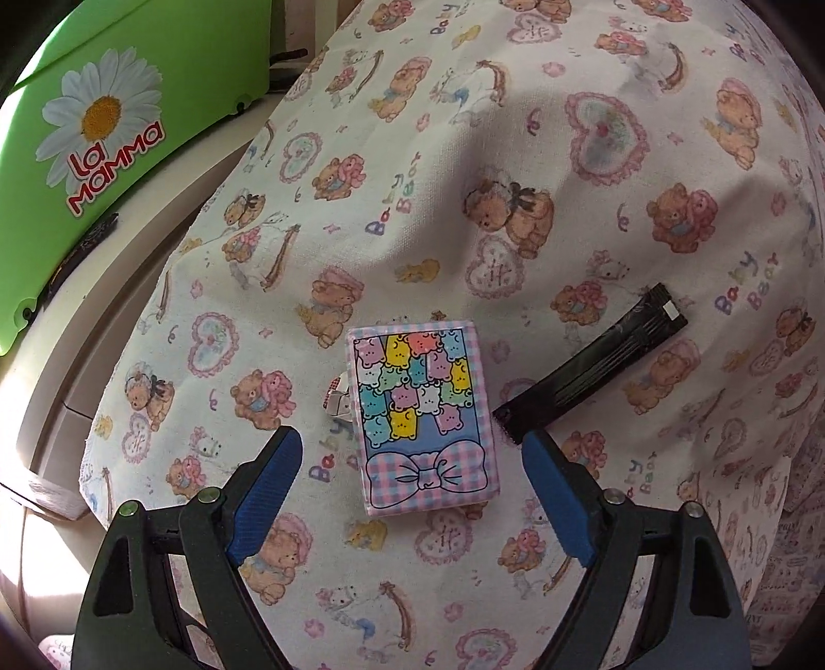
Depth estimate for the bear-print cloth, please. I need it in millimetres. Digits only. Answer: 107
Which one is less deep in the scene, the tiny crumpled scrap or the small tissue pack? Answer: small tissue pack
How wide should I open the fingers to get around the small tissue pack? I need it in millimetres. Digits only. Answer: 50
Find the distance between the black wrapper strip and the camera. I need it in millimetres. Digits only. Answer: 121
